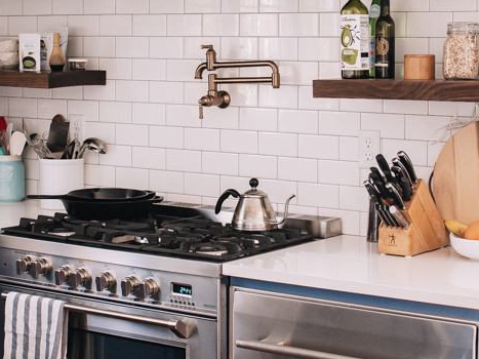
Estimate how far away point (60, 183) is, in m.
4.422
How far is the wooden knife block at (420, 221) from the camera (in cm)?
334.4
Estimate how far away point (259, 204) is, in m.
3.672
